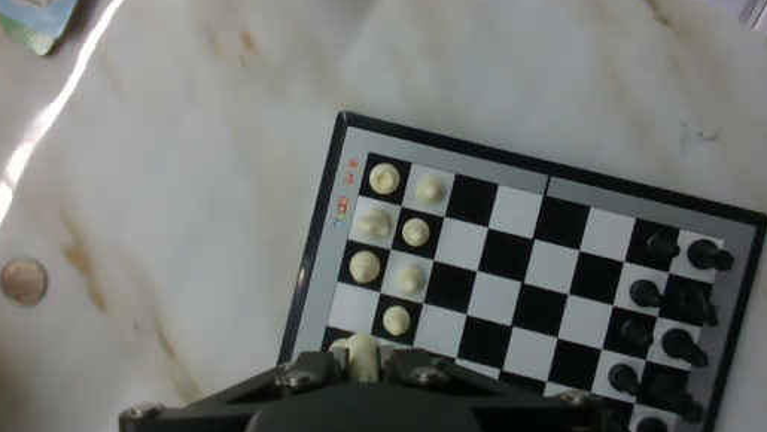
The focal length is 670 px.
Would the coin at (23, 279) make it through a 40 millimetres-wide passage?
yes
